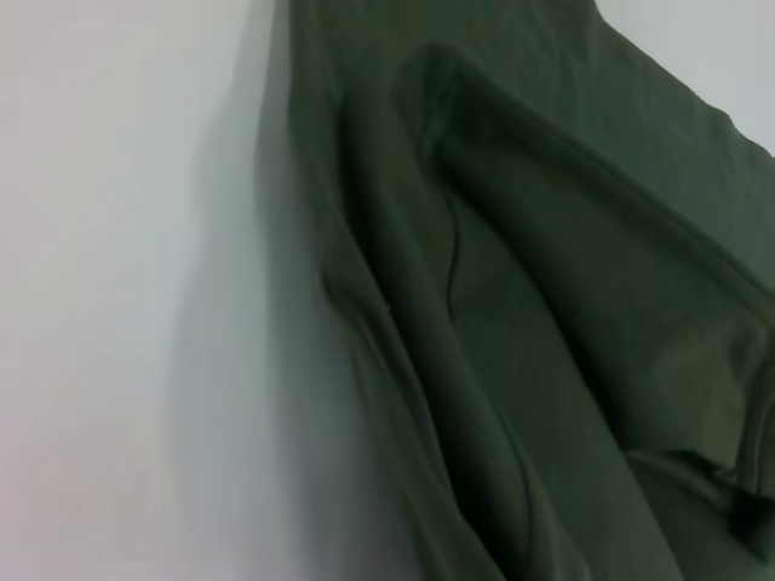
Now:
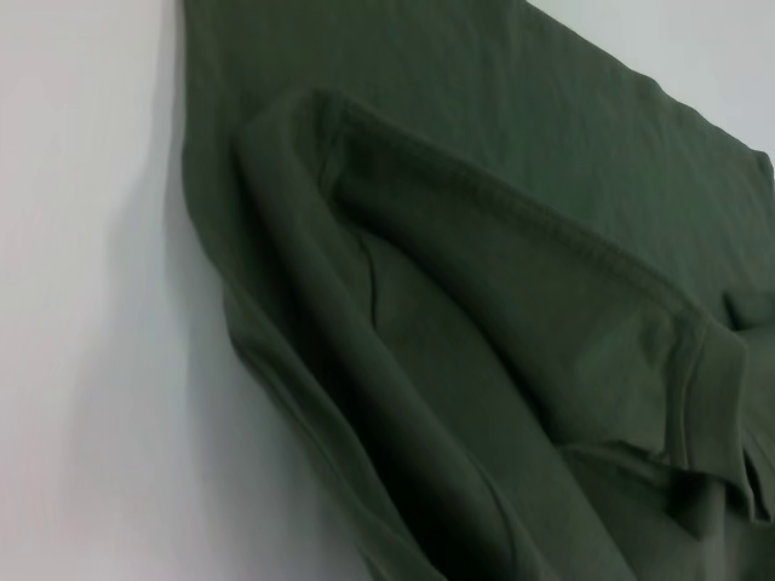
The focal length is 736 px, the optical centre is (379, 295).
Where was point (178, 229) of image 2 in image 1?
[257, 198]
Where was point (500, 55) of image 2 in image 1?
[579, 70]
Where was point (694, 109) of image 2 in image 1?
[765, 149]
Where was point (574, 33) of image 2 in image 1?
[651, 59]
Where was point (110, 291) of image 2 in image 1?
[187, 250]
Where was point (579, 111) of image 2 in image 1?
[653, 136]
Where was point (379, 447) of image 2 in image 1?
[446, 441]
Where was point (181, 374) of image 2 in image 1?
[250, 343]
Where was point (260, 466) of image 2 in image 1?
[322, 447]
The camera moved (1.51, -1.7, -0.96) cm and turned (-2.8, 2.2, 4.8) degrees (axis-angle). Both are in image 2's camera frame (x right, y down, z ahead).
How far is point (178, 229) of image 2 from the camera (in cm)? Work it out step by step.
In image 1: (257, 198)
Lens distortion: small
With the camera's turn undone = (257, 198) rotated by (2.8, -2.2, -4.8) degrees = (217, 172)
Disparity in y = 172 - 229 = -57 px
Pixels from centre = 172 - 295 = -123 px
Depth = (focal length · move down - pixels from centre · move ahead) / disparity = (736 · (-1.7) - (-123) · (-0.96)) / (-57) = (-1251.2 - 118.08) / (-57) = -1369.28 / (-57) = 24.0 cm
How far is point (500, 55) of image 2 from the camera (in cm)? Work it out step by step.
In image 1: (579, 70)
Lens distortion: small
With the camera's turn undone = (579, 70) rotated by (2.8, -2.2, -4.8) degrees = (531, 17)
Disparity in y = 17 - 55 = -38 px
Pixels from centre = 17 - 295 = -278 px
Depth = (focal length · move down - pixels from centre · move ahead) / disparity = (736 · (-1.7) - (-278) · (-0.96)) / (-38) = (-1251.2 - 266.88) / (-38) = -1518.08 / (-38) = 39.9 cm
